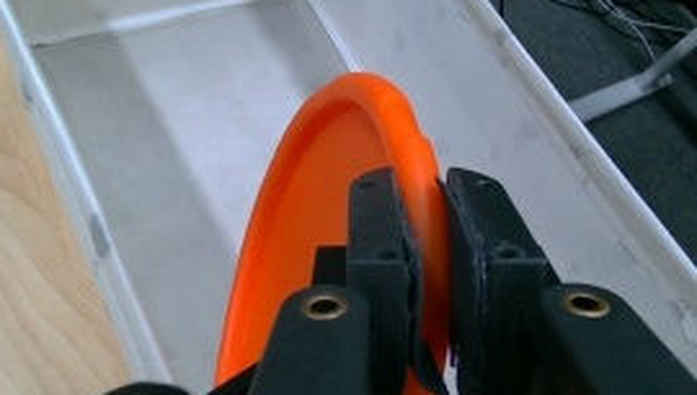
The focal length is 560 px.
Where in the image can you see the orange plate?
[313,241]

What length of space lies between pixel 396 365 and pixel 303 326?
0.062 feet

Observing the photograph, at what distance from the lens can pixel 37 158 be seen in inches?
17.00

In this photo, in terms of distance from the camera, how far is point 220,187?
0.457 metres

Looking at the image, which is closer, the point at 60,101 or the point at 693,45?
the point at 60,101

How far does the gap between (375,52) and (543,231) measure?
218mm

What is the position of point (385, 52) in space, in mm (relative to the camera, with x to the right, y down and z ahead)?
(34, -127, 487)

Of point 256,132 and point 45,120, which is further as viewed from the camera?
point 256,132

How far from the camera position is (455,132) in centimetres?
44.8

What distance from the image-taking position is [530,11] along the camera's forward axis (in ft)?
5.324

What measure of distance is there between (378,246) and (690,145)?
1760 mm

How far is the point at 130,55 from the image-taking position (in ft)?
1.591

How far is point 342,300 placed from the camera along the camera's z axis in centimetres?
7.4

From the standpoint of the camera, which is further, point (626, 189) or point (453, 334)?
point (626, 189)

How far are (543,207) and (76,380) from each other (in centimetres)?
33.6

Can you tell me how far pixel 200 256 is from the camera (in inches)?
16.96

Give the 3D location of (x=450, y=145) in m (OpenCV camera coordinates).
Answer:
(0.085, -0.043, 0.461)

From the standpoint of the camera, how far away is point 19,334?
382 mm
